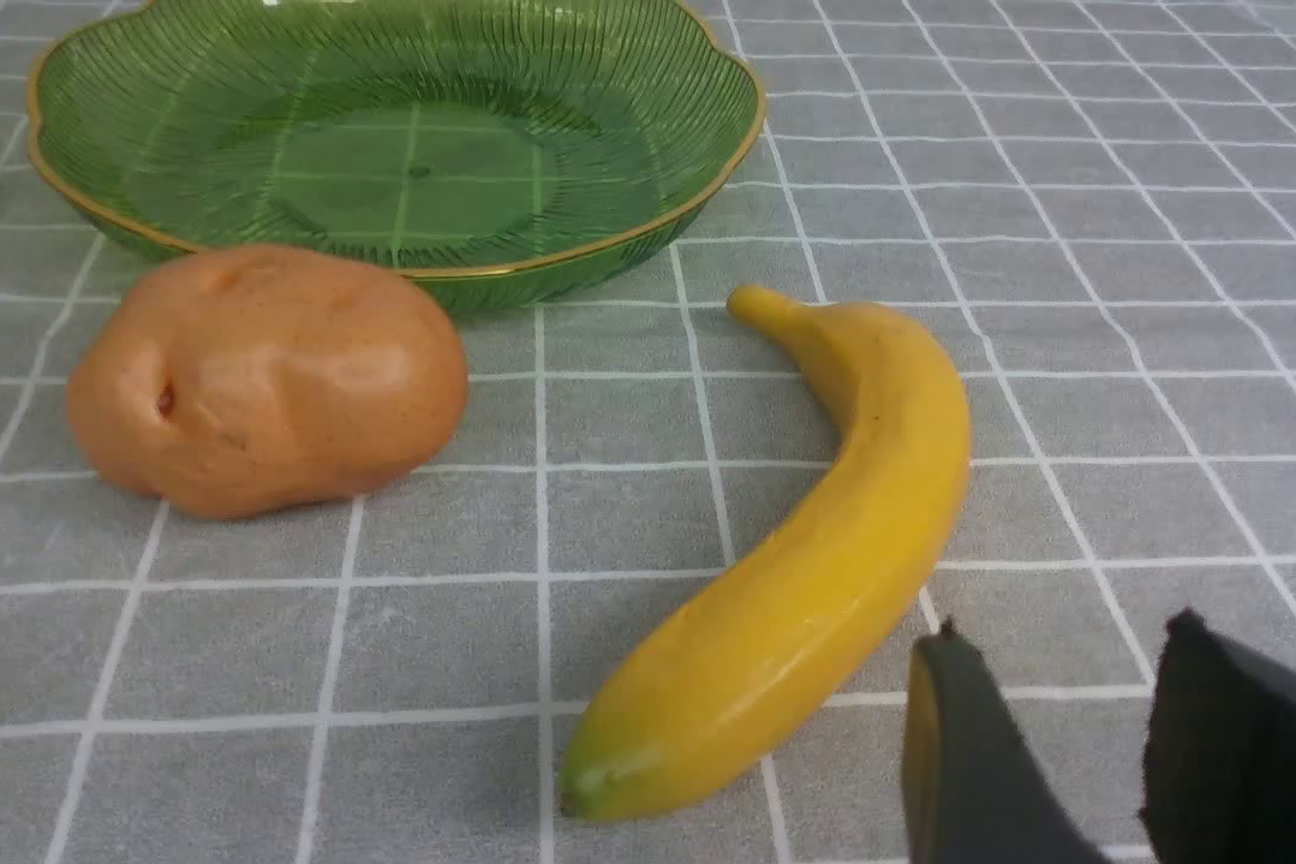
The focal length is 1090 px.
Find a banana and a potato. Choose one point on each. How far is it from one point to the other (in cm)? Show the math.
Banana: pixel (813, 565), depth ≈ 22.8 cm
Potato: pixel (267, 379), depth ≈ 24.6 cm
Difference across the image ≈ 12.7 cm
Depth difference = 24.6 − 22.8 = 1.8 cm
Total distance = √(difference across the image² + depth difference²) = √(12.7² + 1.8²) = 12.8 cm
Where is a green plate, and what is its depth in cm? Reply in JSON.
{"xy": [393, 133], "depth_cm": 43.8}
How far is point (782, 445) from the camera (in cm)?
31.6
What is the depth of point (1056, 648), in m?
0.268
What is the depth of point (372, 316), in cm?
25.6
